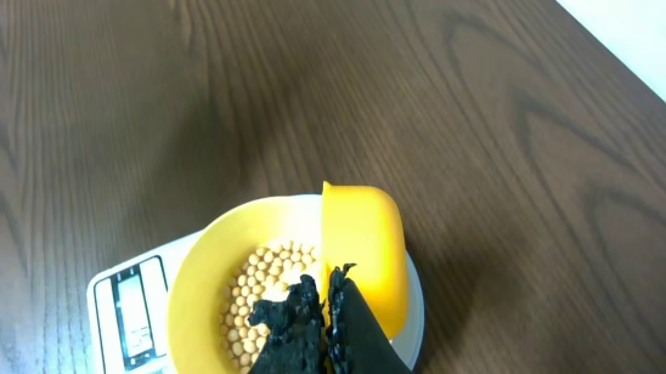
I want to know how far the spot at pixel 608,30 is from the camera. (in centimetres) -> That's 35.8 centimetres.
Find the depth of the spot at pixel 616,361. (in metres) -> Roughly 0.265 metres.
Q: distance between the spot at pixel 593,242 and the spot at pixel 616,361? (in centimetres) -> It's about 7.8 centimetres.
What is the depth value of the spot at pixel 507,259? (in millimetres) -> The camera is 293 millimetres from the spot at pixel 507,259.
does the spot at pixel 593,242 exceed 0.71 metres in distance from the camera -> no
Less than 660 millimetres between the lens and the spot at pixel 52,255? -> yes
